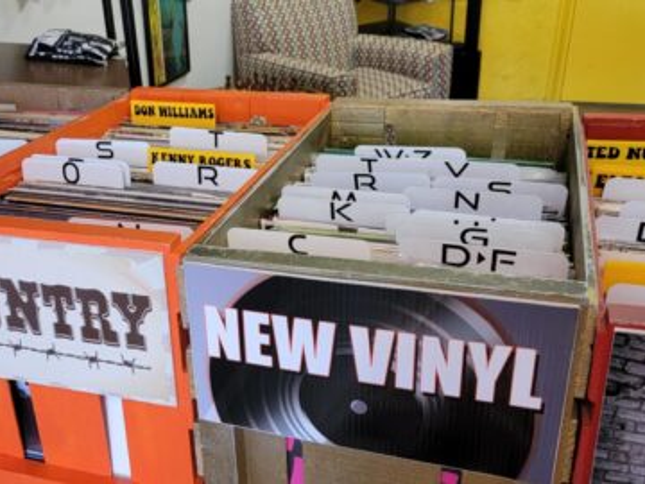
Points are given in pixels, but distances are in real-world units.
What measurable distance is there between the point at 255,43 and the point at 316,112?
2.69m

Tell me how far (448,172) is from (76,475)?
2.10ft

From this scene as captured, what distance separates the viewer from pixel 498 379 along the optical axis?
687 millimetres

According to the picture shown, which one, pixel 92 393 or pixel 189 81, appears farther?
pixel 189 81

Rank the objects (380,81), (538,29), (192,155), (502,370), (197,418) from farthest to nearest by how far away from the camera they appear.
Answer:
(538,29) → (380,81) → (192,155) → (197,418) → (502,370)

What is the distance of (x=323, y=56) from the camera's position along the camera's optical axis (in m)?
3.94

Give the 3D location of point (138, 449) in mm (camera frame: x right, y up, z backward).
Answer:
(-222, -251, -874)

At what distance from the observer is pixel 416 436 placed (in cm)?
74

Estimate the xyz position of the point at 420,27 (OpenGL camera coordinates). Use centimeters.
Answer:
(61, 135, -475)

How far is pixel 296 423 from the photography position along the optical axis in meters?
0.76

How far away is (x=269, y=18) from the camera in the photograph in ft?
12.4

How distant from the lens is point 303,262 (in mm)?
696

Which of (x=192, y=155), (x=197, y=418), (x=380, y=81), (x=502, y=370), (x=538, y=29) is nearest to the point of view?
(x=502, y=370)

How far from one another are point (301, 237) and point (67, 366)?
0.30 metres

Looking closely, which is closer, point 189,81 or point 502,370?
point 502,370

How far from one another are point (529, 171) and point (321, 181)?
29 centimetres

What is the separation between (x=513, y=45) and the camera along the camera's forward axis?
510 centimetres

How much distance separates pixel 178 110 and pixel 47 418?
588 millimetres

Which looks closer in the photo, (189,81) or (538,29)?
(189,81)

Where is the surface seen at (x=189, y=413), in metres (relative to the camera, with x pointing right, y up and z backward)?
(-0.15, -0.19, -0.81)

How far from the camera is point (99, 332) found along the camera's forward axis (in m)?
0.78

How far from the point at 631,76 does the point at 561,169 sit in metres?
4.34

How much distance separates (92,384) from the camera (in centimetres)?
81
